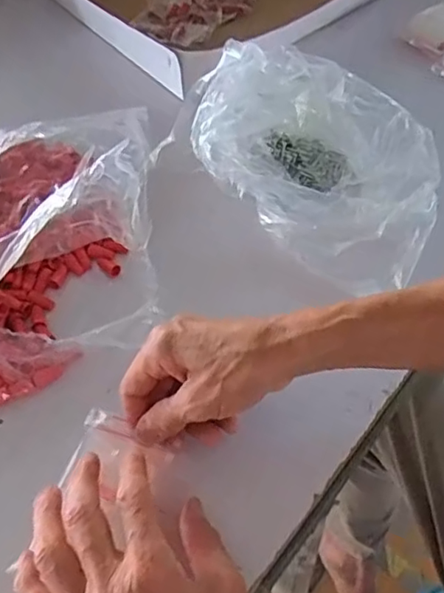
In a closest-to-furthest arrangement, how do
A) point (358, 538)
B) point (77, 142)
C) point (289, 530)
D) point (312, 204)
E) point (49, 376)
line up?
point (289, 530), point (49, 376), point (312, 204), point (77, 142), point (358, 538)

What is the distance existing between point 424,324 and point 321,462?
0.121 metres

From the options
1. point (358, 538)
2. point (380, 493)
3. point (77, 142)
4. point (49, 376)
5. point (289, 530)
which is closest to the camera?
point (289, 530)

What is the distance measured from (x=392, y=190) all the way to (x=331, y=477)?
24.7 cm

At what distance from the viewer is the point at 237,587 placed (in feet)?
1.132

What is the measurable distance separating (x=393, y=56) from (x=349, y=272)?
0.313 m

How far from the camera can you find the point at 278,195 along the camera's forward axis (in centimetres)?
50.7

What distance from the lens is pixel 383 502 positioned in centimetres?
72.1

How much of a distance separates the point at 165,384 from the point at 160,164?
0.277m

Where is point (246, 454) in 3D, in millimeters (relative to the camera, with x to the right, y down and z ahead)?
(17, 109, 413)

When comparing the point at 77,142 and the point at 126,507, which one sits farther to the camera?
the point at 77,142

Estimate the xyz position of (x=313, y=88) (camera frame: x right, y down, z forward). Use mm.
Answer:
(87, -198, 550)

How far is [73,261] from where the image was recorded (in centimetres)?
52.5

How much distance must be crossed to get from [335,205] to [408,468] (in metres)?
0.260

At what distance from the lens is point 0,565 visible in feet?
1.472

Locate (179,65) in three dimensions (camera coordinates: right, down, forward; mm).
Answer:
(-45, -245, 616)

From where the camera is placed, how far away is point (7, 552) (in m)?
0.454

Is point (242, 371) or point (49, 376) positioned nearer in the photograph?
point (242, 371)

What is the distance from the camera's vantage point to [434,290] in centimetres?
35.8

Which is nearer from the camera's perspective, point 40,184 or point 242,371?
point 242,371

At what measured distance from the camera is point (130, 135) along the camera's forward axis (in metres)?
0.599

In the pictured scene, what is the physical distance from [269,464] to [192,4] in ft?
1.964

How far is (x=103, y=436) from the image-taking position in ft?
1.342
